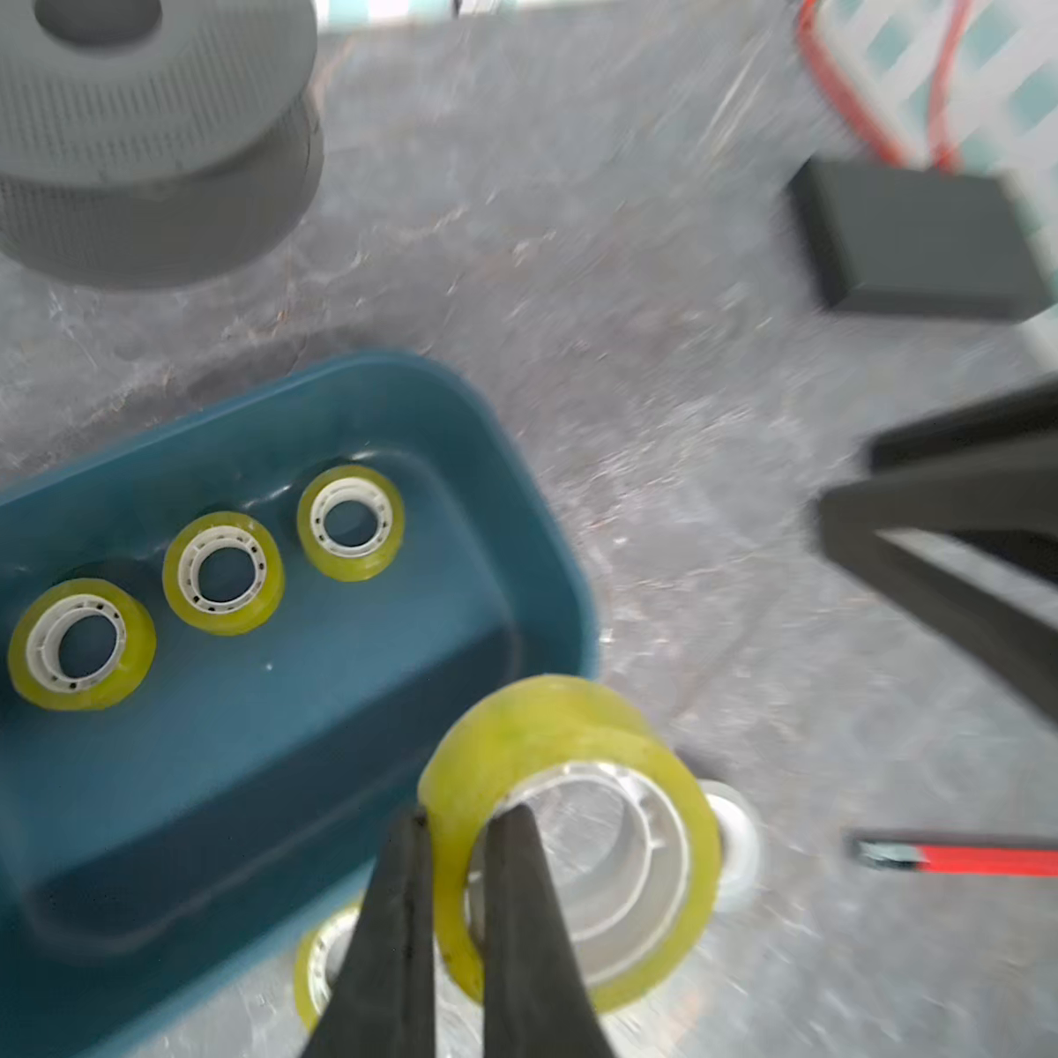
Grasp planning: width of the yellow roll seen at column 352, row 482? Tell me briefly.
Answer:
0.048 metres
